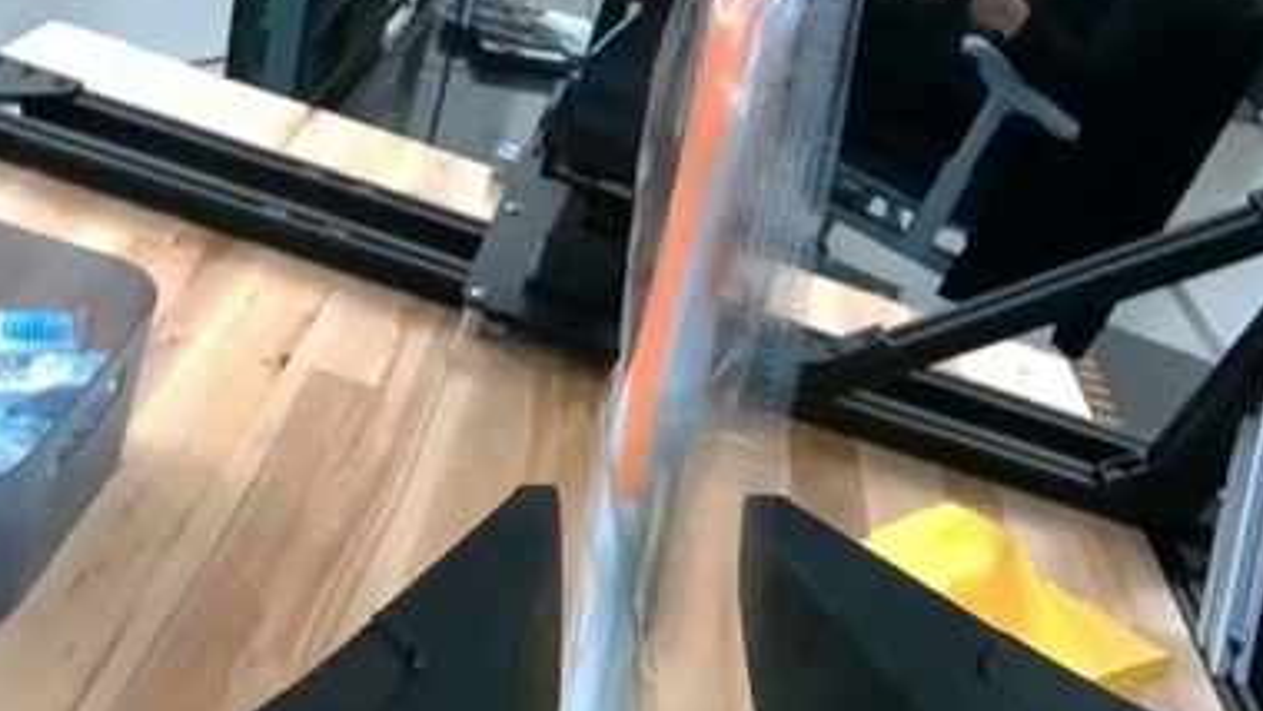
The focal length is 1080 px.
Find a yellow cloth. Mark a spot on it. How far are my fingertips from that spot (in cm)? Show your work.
Where the fingertips would meet: pixel (658, 559), depth ≈ 11.0 cm
Yellow cloth: pixel (945, 546), depth ≈ 51.3 cm
Forward = object depth − fingertip depth = 51.3 − 11.0 = 40.3 cm
Right of the fingertips ≈ 17.5 cm
Down from the fingertips ≈ 6.5 cm
Straight-line distance = √(forward² + right² + down²) = √(40.3² + 17.5² + 6.5²) = 44.4 cm
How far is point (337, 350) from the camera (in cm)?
56.3
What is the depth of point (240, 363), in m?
0.531
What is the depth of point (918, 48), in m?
1.855
